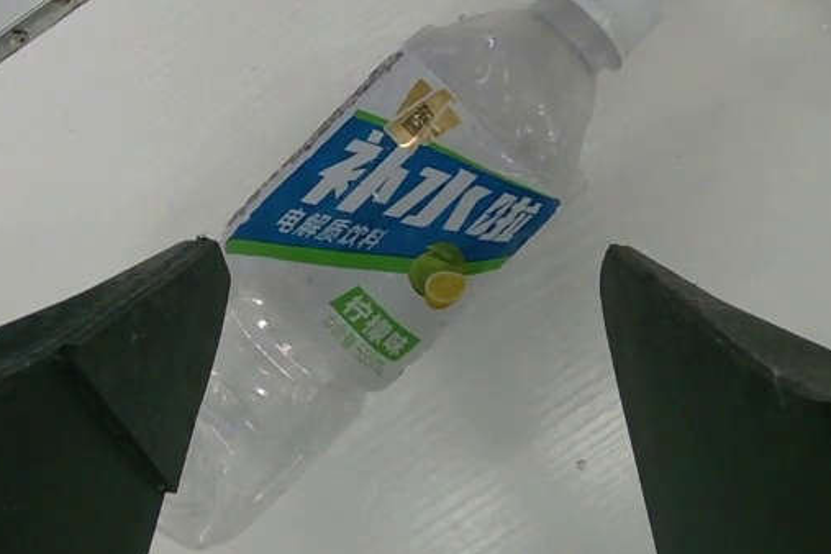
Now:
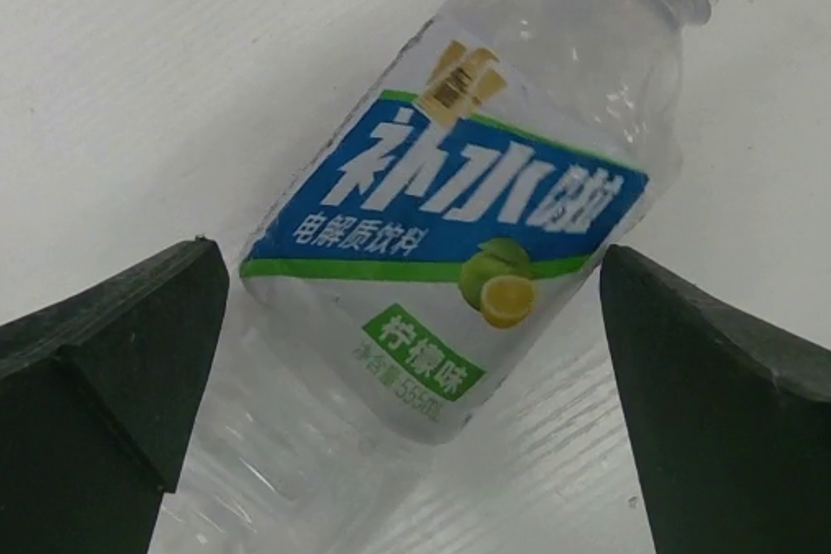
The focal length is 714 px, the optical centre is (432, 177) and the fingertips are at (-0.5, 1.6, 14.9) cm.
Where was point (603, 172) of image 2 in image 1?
[527, 199]
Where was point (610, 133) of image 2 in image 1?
[535, 166]
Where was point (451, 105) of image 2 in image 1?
[415, 134]
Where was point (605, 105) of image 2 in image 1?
[534, 142]
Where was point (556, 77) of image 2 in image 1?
[498, 116]
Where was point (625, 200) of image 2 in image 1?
[540, 219]
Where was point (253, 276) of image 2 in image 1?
[236, 254]
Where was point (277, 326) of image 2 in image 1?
[258, 297]
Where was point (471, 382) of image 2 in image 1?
[409, 348]
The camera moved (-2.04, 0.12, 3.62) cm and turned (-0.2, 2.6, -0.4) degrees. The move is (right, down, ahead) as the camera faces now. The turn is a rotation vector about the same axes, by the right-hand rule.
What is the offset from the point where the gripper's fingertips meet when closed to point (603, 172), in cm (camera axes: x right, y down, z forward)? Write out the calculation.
Match in image 1: (527, 199)
Lens distortion: small
Corrected for the turn = (527, 199) rotated by (0.2, -2.6, 0.4) degrees = (494, 197)
Shift in x = 494 - 603 = -109 px
Pixels from centre = 494 - 432 = 62 px
Depth = (focal length · move right - pixels from centre · move ahead) / shift = (714 · (-2.04) - 62 · 3.62) / (-109) = (-1456.56 - 224.44) / (-109) = -1681 / (-109) = 15.4 cm
Right of the camera = (x - centre x) · depth / focal length = (603 - 432) · 15.4 / 714 = 3.7 cm
Down from the camera = (y - centre y) · depth / focal length = (172 - 177) · 15.4 / 714 = -0.1 cm
From the fingertips = (right, down, depth) - fingertips = (3.7, -0.1, 15.4) - (-0.5, 1.6, 14.9) = (4.2, -1.7, 0.5) cm
Between the fingers? no
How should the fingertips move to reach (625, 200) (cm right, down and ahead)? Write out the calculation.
Match in image 1: (540, 219)
Lens distortion: small
Corrected for the turn = (540, 219) rotated by (0.2, -2.6, 0.4) degrees = (507, 217)
Shift in x = 507 - 625 = -118 px
Pixels from centre = 507 - 432 = 75 px
Depth = (focal length · move right - pixels from centre · move ahead) / shift = (714 · (-2.04) - 75 · 3.62) / (-118) = (-1456.56 - 271.5) / (-118) = -1728.06 / (-118) = 14.6 cm
Right of the camera = (x - centre x) · depth / focal length = (625 - 432) · 14.6 / 714 = 3.9 cm
Down from the camera = (y - centre y) · depth / focal length = (200 - 177) · 14.6 / 714 = 0.5 cm
From the fingertips = (right, down, depth) - fingertips = (3.9, 0.5, 14.6) - (-0.5, 1.6, 14.9) = (4.4, -1.1, -0.3) cm
Between the fingers? maybe
